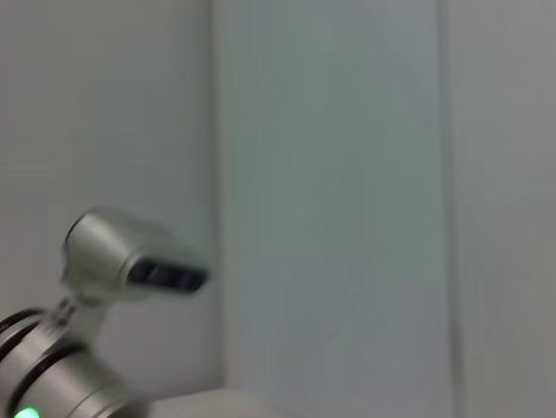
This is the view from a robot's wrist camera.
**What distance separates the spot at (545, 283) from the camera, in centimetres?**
51.5 cm, roughly.

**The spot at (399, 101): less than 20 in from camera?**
no

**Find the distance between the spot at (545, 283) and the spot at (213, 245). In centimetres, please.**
They're about 48.0 cm apart.

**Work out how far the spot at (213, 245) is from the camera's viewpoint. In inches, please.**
Roughly 35.8 in from the viewpoint.

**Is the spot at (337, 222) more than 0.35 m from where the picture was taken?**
yes

